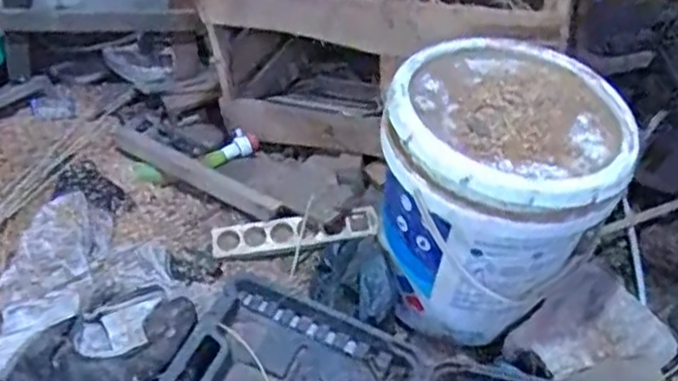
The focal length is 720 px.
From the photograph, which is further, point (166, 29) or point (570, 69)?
point (166, 29)

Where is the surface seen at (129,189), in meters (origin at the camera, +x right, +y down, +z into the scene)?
(-0.365, -0.002, 1.253)

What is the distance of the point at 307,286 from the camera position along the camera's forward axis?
3.731 ft

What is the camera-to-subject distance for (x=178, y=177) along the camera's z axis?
4.378 feet

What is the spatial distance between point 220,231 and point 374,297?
332 mm

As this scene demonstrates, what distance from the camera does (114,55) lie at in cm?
152.6

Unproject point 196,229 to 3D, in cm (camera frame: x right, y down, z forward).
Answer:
(-24.1, 6.6, 121.7)

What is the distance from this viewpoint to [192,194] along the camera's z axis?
4.274 feet

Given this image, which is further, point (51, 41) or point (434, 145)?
point (51, 41)

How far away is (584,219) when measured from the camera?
846mm

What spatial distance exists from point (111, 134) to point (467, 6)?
0.695m

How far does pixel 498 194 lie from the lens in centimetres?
80.9

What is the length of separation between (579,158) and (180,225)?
0.664 m

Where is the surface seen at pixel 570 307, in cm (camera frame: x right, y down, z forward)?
(33.0, 16.7, 103.9)

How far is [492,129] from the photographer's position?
88.5 centimetres

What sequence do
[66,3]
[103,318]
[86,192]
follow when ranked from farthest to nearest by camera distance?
[66,3], [86,192], [103,318]

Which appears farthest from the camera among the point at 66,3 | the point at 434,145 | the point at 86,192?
the point at 66,3

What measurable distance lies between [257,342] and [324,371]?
0.099 m

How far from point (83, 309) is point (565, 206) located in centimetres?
61.7

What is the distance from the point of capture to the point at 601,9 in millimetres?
1416

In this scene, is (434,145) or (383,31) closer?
(434,145)

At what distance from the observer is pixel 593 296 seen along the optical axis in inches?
40.89

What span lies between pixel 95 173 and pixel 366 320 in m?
0.543
